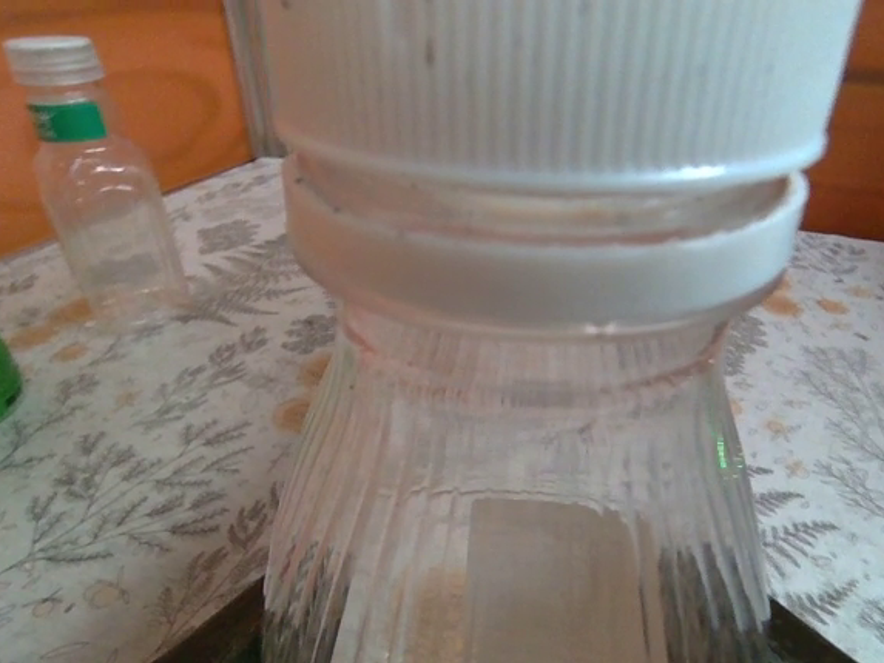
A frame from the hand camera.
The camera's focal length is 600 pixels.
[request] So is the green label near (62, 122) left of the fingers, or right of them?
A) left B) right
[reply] A)
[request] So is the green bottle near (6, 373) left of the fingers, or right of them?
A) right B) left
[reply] B)
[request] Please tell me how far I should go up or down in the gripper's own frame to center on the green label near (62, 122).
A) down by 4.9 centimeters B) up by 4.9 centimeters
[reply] B)
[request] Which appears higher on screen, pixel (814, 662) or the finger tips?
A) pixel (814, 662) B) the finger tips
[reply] B)
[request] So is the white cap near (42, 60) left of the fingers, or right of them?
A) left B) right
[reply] A)
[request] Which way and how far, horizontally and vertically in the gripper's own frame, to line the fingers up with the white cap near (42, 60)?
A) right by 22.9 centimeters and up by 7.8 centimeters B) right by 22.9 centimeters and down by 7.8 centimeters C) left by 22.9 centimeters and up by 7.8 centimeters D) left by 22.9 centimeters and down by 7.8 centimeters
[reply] C)
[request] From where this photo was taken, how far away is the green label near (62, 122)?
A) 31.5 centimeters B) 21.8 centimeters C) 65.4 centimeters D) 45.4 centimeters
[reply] A)
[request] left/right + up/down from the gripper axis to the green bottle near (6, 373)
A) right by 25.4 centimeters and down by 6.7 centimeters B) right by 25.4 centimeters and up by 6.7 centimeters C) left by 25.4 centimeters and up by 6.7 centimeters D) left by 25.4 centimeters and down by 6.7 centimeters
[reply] D)
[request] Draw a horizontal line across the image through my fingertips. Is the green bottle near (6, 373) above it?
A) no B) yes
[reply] B)
